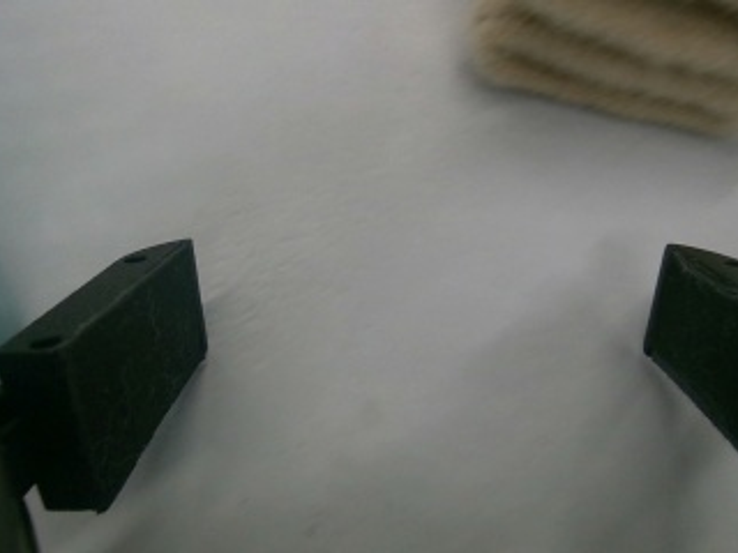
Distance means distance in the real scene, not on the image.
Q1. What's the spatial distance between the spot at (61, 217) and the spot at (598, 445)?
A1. About 12.3 cm

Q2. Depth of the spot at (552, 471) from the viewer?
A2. About 9.2 cm

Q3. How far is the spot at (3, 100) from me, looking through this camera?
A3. About 12.6 cm

